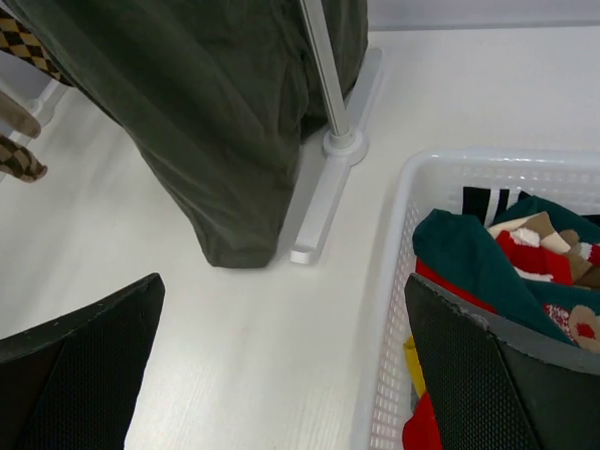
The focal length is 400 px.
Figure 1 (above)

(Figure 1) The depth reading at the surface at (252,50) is 14.0 in.
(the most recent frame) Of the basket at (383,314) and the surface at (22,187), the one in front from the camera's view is the basket at (383,314).
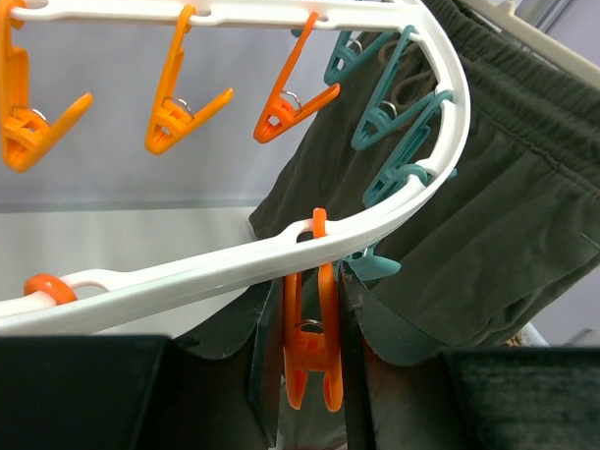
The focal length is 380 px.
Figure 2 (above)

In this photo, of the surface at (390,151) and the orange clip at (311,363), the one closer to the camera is the orange clip at (311,363).
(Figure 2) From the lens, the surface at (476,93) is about 11.4 in away.
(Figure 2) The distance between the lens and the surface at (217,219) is 28.1 in.
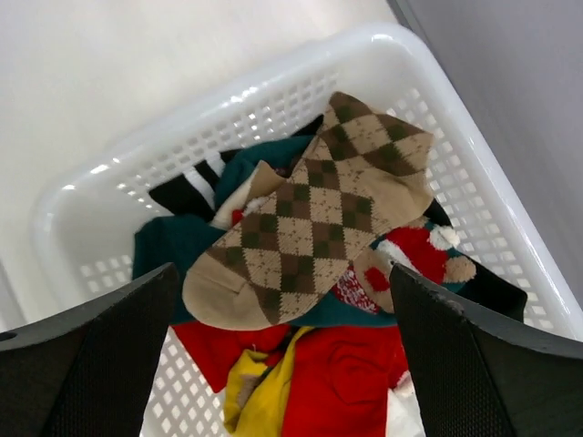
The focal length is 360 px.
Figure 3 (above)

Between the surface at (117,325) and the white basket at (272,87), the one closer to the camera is the surface at (117,325).
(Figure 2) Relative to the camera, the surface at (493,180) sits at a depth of 10.8 in.
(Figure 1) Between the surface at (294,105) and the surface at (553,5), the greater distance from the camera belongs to the surface at (553,5).
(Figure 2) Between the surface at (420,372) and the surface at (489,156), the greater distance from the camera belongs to the surface at (489,156).
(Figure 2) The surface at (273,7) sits 6.6 in from the camera.
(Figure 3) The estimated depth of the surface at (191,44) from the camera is 12.7 in.
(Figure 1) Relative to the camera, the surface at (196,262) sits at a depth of 21.0 in.
